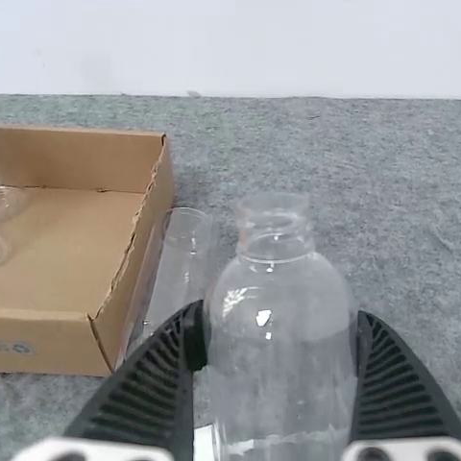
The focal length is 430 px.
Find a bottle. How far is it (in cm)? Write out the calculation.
Location: (265, 412)
Edges: (209, 327), (354, 327)
Apparent span = 354 - 209 = 145 px
True span ≈ 4.1 cm
Distance from the camera = focal length · true span / apparent span = 430 · 4.1 / 145 = 12.2 cm
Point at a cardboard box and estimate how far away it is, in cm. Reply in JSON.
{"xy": [54, 314], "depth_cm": 18.7}
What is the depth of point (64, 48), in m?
0.419
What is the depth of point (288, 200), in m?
0.346
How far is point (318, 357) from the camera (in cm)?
12.1
